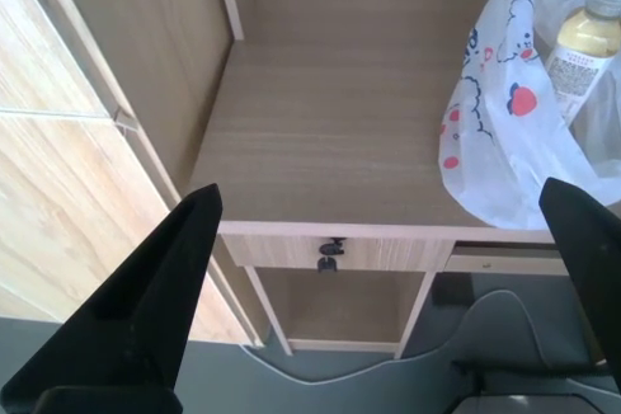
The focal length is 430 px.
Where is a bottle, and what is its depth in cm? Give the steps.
Position in the image: (592, 29)
Edges: (561, 29), (610, 61)
Size in pixels = sqrt((610 - 561)^2 + (61 - 29)^2) = 59 px
True size ≈ 5.9 cm
Distance from the camera = focal length * true size / size in pixels = 430 * 5.9 / 59 = 43.0 cm
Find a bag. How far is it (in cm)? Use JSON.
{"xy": [511, 146], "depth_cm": 39.9}
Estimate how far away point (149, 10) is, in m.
0.43
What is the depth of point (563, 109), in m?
0.49
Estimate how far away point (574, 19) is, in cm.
43.4
